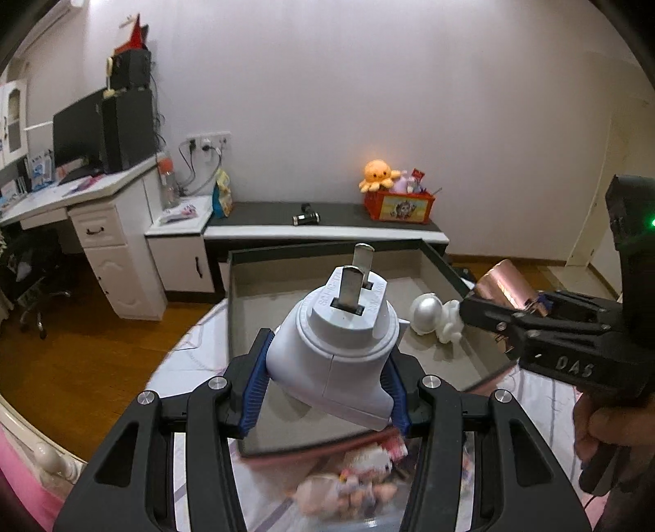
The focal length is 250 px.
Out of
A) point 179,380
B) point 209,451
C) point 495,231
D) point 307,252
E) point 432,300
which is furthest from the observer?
point 495,231

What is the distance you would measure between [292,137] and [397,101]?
0.582 metres

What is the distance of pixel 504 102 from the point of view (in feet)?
3.275

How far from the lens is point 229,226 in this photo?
3.552 ft

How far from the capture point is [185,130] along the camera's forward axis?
40.11 inches

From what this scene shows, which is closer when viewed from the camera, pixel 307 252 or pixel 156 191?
pixel 307 252

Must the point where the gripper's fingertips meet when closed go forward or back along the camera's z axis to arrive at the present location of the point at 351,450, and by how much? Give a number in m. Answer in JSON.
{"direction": "forward", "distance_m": 0.025}

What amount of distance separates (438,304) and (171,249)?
43.77 inches

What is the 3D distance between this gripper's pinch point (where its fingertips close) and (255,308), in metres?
0.187

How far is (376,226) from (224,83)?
1042 mm

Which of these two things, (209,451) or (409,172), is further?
(409,172)

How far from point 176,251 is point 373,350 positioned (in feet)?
3.824

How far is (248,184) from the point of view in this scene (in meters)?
1.257

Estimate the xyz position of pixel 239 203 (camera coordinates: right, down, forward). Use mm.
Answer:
(-439, -353, 1277)

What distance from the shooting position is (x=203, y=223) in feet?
3.350

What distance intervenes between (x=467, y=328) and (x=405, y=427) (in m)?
0.263

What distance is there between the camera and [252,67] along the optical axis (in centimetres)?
88.0

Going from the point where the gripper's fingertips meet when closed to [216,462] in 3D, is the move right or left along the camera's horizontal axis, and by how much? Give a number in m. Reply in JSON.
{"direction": "left", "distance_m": 0.024}

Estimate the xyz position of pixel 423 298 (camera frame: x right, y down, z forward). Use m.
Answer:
(0.119, 0.034, 0.276)

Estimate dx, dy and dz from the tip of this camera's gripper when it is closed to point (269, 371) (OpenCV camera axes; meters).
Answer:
(-0.021, 0.007, -0.035)

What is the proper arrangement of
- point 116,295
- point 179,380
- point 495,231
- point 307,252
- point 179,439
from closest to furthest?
point 179,439, point 179,380, point 307,252, point 116,295, point 495,231

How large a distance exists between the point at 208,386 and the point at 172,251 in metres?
1.150

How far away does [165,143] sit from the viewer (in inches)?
40.78

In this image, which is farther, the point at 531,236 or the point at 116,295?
the point at 531,236

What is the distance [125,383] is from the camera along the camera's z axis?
78.2cm

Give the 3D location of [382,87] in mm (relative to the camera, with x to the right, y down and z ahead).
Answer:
(307, -912, 1003)

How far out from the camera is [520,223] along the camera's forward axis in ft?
5.180
